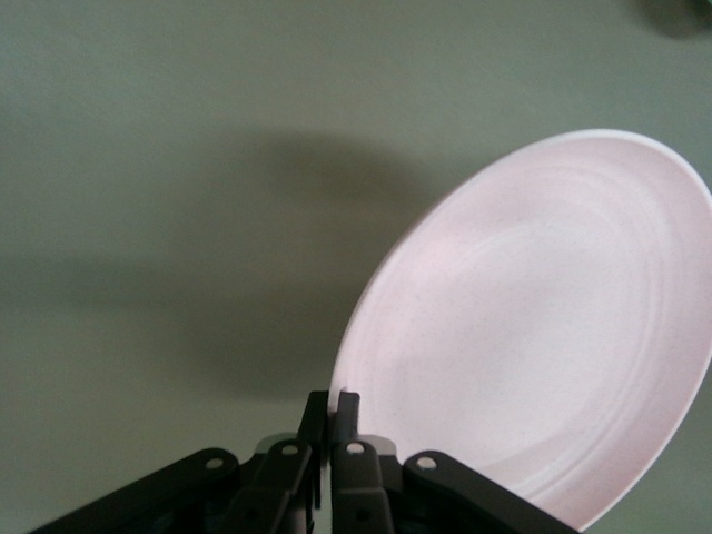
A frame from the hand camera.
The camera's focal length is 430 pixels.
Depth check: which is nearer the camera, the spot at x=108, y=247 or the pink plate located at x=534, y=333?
The pink plate located at x=534, y=333.
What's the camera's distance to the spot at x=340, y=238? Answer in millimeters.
306 mm.
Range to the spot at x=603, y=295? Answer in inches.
8.1 in.
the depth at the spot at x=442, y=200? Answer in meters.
0.149 m.
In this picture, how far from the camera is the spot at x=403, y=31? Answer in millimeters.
271 mm.
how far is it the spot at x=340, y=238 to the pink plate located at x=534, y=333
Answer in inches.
5.9 in.
